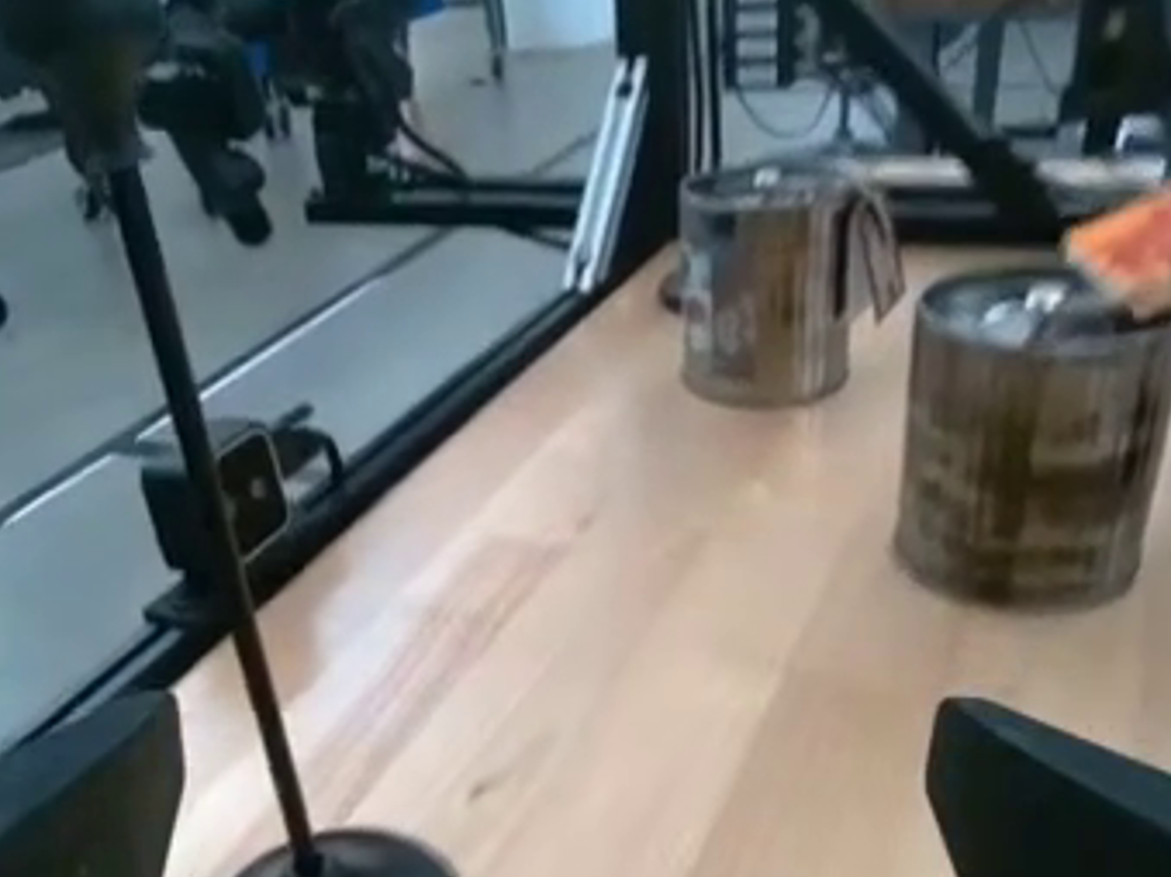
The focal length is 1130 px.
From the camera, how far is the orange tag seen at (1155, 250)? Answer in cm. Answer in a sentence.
Looking through the camera, the orange tag seen at (1155, 250) is about 33.8 centimetres away.
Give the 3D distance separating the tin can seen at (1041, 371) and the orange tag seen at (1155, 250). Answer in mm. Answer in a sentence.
Between the tin can seen at (1041, 371) and the orange tag seen at (1155, 250), the distance is 67 millimetres.
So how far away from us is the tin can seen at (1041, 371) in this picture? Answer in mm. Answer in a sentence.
The estimated depth of the tin can seen at (1041, 371) from the camera is 314 millimetres.
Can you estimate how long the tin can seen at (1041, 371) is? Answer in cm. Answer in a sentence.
The estimate for the length of the tin can seen at (1041, 371) is 10.8 centimetres.
